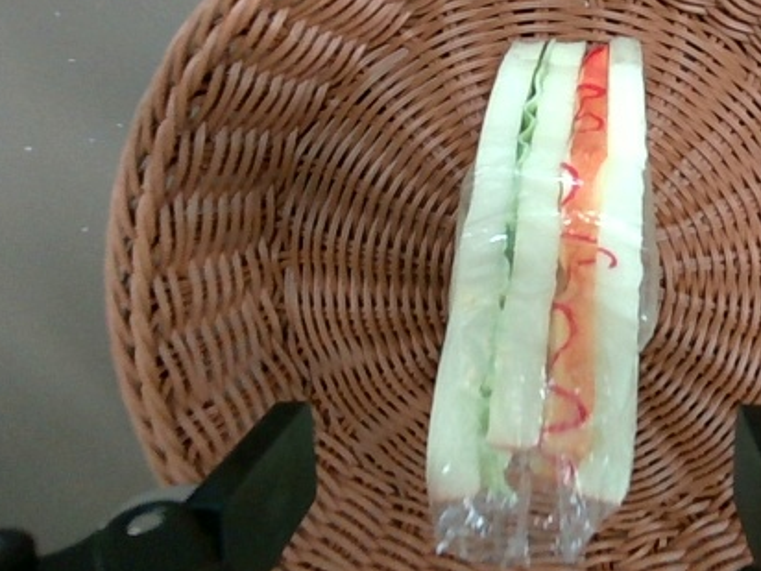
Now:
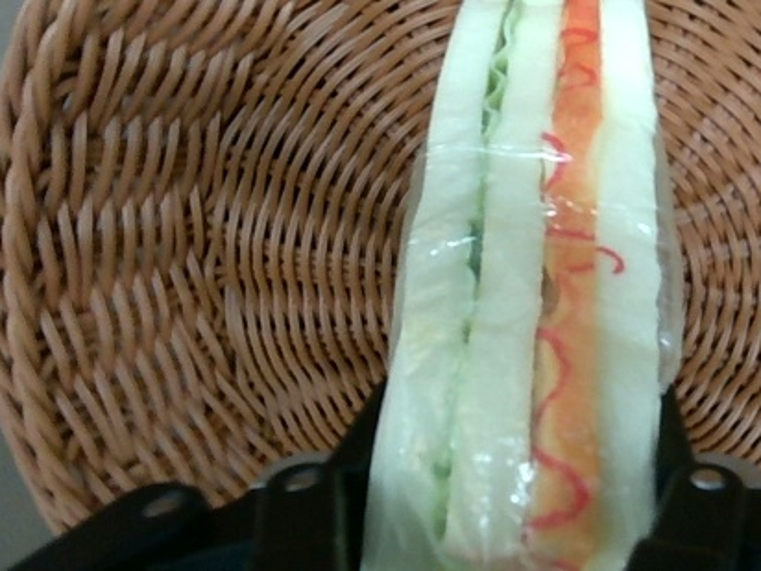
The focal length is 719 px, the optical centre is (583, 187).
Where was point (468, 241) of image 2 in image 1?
[504, 237]
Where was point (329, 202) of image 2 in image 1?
[380, 204]
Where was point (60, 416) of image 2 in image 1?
[160, 360]
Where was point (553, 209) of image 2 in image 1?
[568, 219]
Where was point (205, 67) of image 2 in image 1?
[294, 91]
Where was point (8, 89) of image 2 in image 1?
[154, 99]
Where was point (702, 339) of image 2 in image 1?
[671, 334]
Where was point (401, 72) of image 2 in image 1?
[447, 106]
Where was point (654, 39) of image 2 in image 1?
[649, 95]
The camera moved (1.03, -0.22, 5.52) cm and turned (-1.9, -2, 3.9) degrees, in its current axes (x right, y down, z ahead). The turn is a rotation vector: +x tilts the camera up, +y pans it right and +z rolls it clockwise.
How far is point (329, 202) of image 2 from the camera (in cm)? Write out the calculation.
Match in image 1: (380, 204)
Lens distortion: small
With the camera's turn undone = (380, 204) rotated by (1.9, 2, -3.9) degrees = (408, 193)
Parallax in x = 408 - 329 = 79 px
Pixels from centre = 408 - 583 = -175 px
Depth = (focal length * move right - pixels from centre * move ahead) / parallax = (719 * 1.03 - (-175) * 5.52) / 79 = (740.57 - (-966)) / 79 = 1706.57 / 79 = 21.6 cm
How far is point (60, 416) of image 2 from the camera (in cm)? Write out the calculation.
Match in image 1: (160, 360)
Lens distortion: small
With the camera's turn undone = (160, 360) rotated by (1.9, 2, -3.9) degrees = (208, 359)
Parallax in x = 208 - 60 = 148 px
Pixels from centre = 208 - 583 = -375 px
Depth = (focal length * move right - pixels from centre * move ahead) / parallax = (719 * 1.03 - (-375) * 5.52) / 148 = (740.57 - (-2070)) / 148 = 2810.57 / 148 = 19.0 cm
